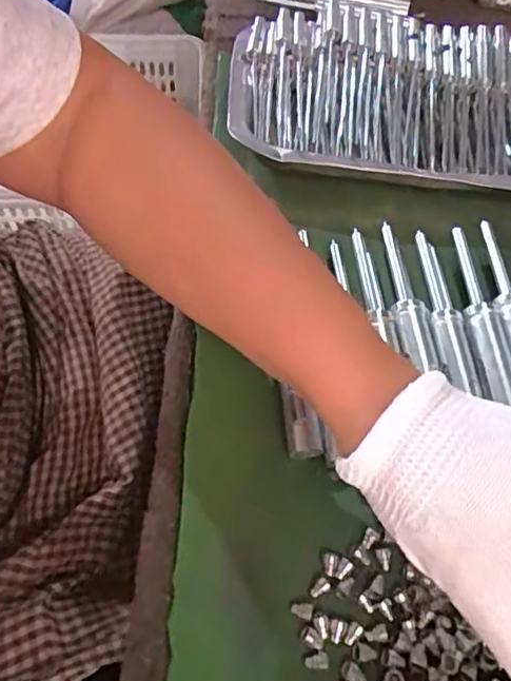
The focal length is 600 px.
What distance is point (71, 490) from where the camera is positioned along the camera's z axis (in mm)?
466

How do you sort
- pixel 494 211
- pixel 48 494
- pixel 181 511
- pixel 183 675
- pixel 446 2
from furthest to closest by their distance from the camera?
pixel 446 2, pixel 48 494, pixel 494 211, pixel 181 511, pixel 183 675

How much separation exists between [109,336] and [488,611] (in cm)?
34.2

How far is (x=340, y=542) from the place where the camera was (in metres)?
0.304

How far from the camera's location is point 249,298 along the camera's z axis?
25.1 cm

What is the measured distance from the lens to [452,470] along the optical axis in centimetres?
20.4

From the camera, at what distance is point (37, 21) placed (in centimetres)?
26.1

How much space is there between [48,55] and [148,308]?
0.261 meters

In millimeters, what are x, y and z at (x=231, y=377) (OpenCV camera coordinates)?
(-14, 19, 335)

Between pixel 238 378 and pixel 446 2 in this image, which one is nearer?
pixel 238 378

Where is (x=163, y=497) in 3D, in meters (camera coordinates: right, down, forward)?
(-0.046, 0.077, 0.314)

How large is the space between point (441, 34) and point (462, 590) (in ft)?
1.266

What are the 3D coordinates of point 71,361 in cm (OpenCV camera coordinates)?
(-14.7, 1.5, 48.0)

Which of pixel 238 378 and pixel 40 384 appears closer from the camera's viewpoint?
pixel 238 378

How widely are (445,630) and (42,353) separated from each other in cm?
34.3

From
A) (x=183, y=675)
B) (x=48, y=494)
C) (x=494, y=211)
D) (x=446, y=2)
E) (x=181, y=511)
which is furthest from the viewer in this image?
(x=446, y=2)

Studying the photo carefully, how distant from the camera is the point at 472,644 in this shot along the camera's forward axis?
27.9 cm

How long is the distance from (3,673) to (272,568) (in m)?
0.188

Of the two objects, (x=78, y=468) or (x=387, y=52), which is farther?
(x=78, y=468)

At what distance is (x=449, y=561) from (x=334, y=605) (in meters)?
0.102

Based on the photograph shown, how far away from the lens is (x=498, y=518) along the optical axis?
0.645ft

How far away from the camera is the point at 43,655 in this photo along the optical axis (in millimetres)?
375

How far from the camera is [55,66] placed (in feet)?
0.876
